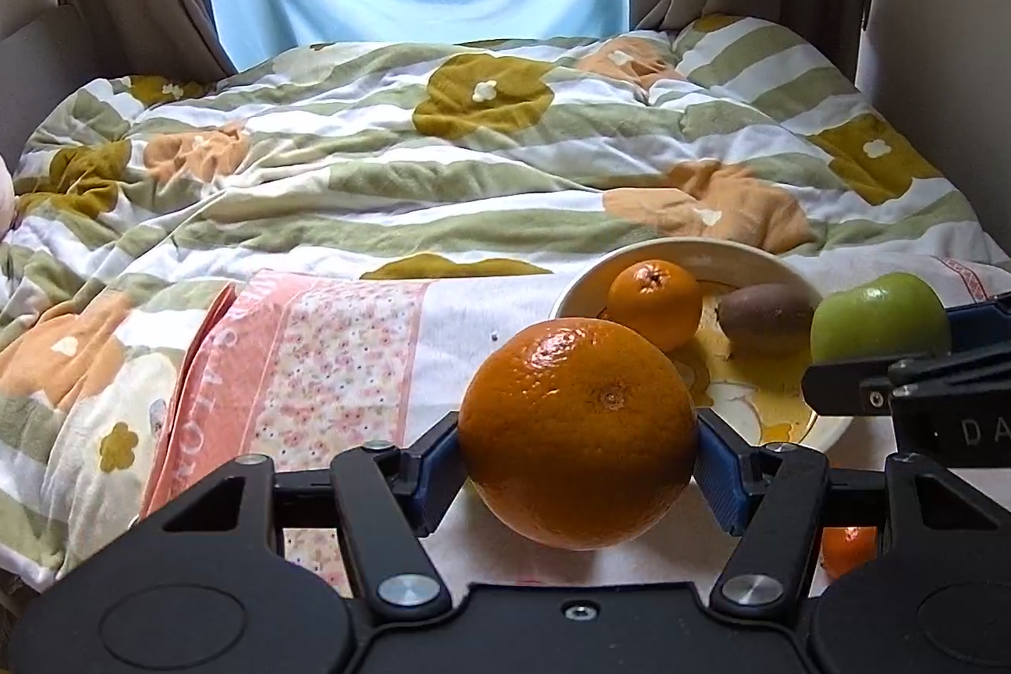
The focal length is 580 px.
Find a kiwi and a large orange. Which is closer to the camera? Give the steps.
Kiwi: pixel (760, 317), depth ~ 35.4 cm
Large orange: pixel (579, 434), depth ~ 11.4 cm
Depths: 11.4 < 35.4
Closer to the camera: large orange
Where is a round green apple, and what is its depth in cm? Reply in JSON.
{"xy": [895, 314], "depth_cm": 17.2}
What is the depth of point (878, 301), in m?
0.177
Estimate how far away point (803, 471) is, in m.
0.094
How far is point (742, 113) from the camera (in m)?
0.903
